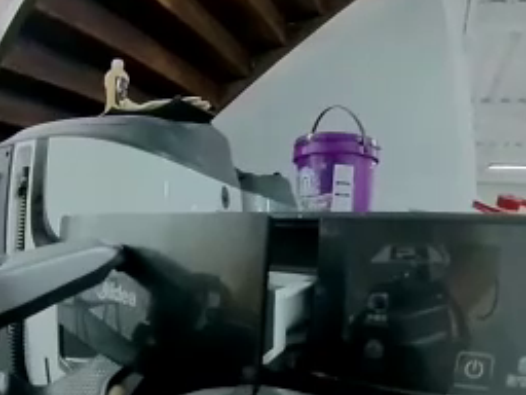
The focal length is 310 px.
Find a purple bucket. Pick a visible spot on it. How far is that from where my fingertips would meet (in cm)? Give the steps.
Where the fingertips would meet: pixel (238, 382), depth: about 10.7 cm
Purple bucket: pixel (337, 163), depth: about 52.5 cm
Forward = object depth - fingertip depth = 52.5 - 10.7 = 41.8 cm
Right of the fingertips: about 14.7 cm
Down from the fingertips: about -18.0 cm
Total distance = sqrt(forward^2 + right^2 + down^2) = sqrt(41.8^2 + 14.7^2 + (-18.0)^2) = 47.8 cm
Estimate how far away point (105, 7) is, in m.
1.053
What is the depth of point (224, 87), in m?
1.839
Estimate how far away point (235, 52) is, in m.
1.595
